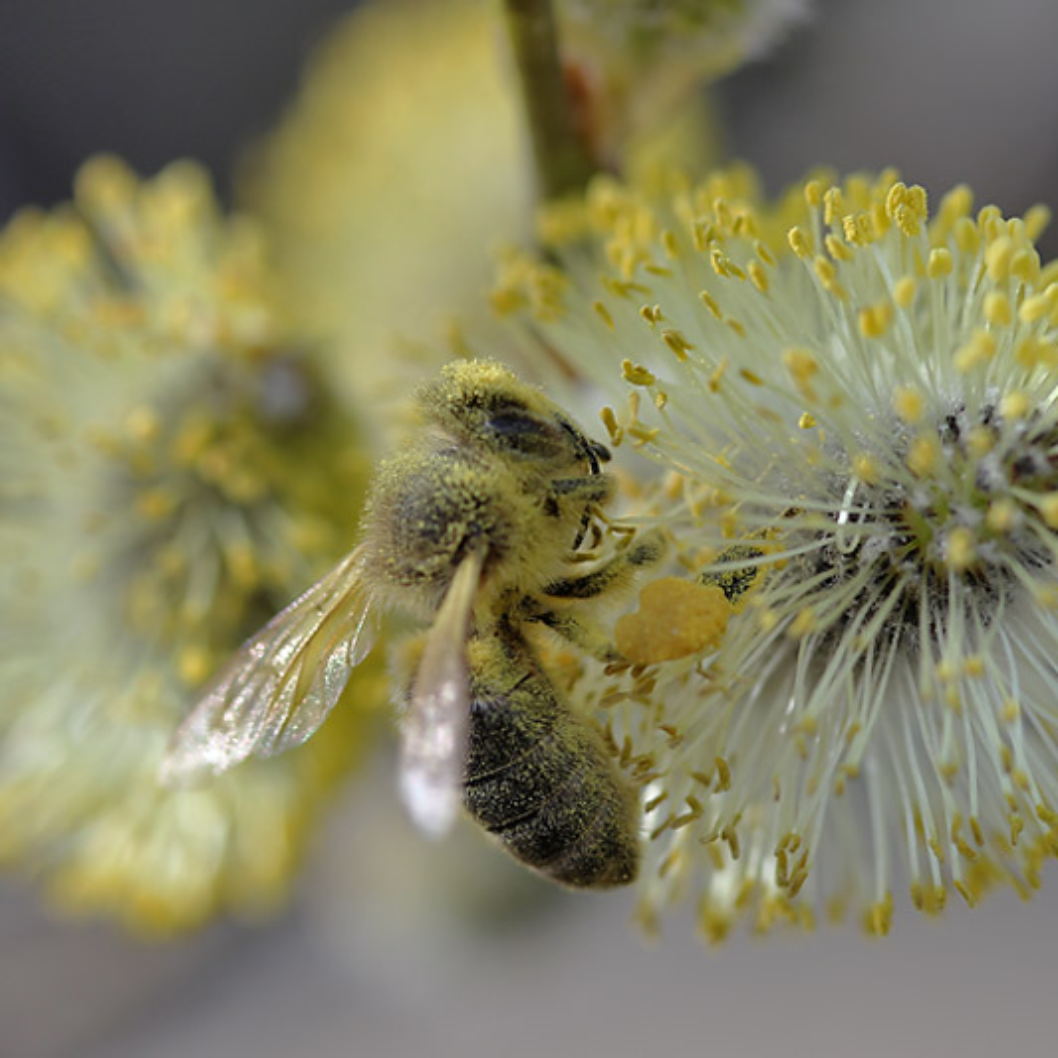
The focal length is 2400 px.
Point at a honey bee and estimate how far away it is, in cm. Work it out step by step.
Location: (477, 656)
Edge pixels: (437, 830), (489, 362)
Size in the image = sqrt((489 - 437)^2 + (830 - 362)^2) = 471 px
Real size ≈ 1.1 cm
Depth = focal length * real size / size in the image = 2400 * 1.1 / 471 = 5.6 cm
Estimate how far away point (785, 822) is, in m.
0.059
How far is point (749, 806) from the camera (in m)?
0.060
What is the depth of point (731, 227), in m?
0.060
